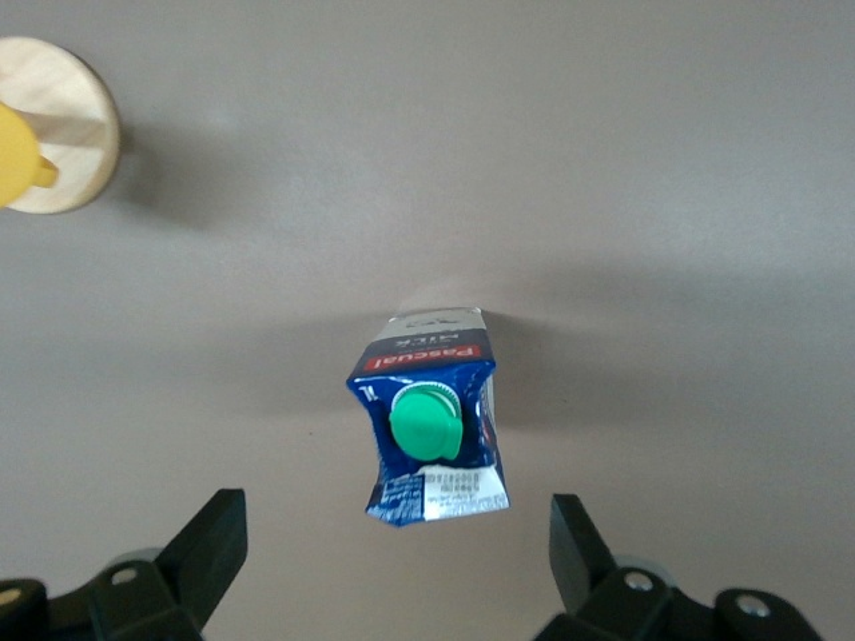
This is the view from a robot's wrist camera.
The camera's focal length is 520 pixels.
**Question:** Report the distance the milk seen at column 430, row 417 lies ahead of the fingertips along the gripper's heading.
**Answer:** 2.5 in from the fingertips.

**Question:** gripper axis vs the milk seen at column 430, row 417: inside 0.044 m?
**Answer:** Yes

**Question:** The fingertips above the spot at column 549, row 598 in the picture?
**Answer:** Yes.

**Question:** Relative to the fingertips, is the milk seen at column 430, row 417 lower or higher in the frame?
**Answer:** In the frame, the milk seen at column 430, row 417 appears higher than the fingertips.

